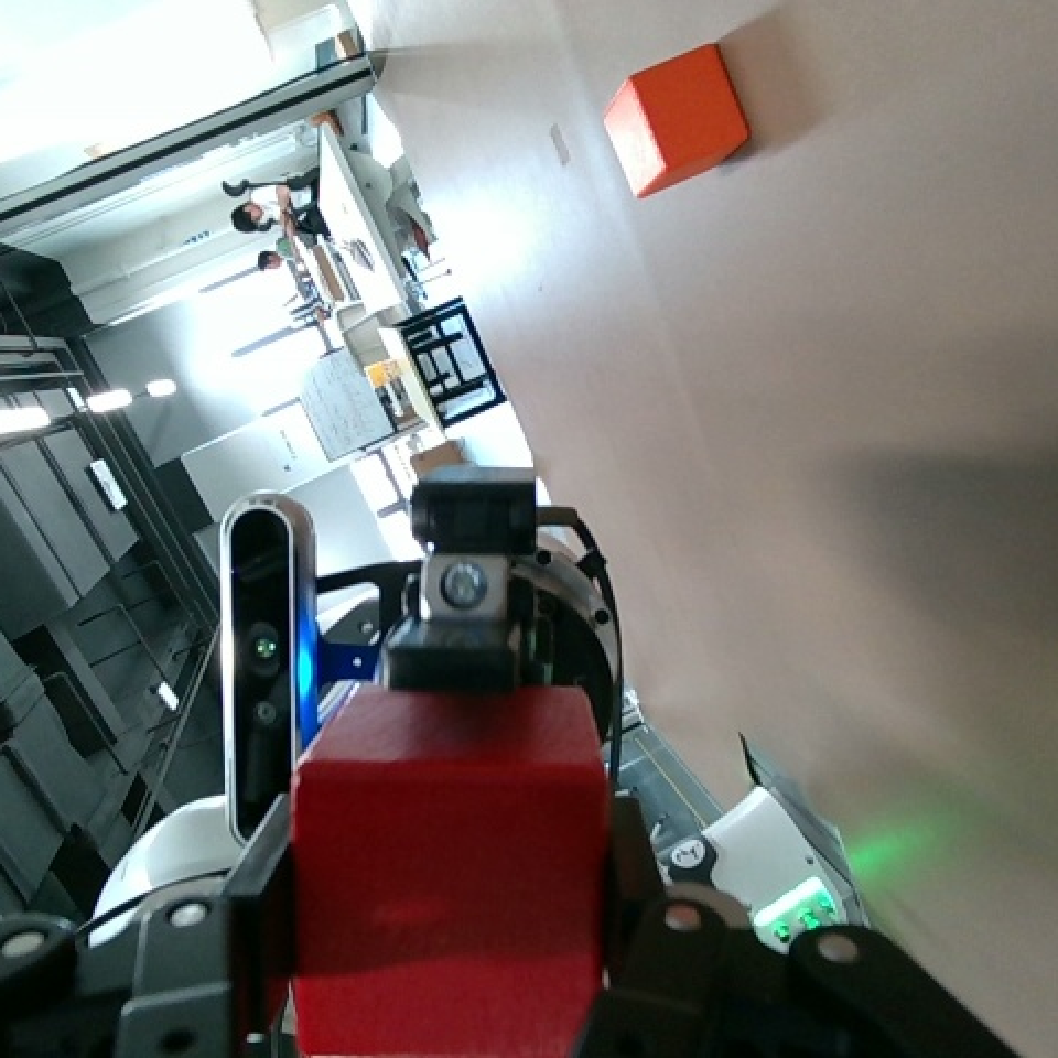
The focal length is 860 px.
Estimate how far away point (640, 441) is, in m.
0.803
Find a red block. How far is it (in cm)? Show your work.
Position in the image: (450, 814)
Edges: (296, 871), (602, 871)
Apparent span = 602 - 296 = 306 px
Actual span ≈ 4.9 cm
Depth = focal length × actual span / apparent span = 860 × 4.9 / 306 = 13.8 cm
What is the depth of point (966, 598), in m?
0.417
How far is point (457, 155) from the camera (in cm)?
99.2
